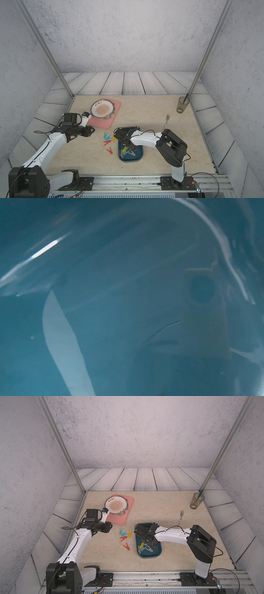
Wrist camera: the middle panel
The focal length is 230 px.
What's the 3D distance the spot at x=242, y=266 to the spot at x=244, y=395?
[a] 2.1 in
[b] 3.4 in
[a]
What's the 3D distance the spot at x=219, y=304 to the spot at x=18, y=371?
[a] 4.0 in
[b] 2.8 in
[a]
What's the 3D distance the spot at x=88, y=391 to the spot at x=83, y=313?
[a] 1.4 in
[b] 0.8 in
[a]
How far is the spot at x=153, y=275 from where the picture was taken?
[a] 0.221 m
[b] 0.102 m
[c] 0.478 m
[b]
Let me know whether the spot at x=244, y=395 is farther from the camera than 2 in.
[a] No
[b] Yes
[b]
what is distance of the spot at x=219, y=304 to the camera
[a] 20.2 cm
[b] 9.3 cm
[b]
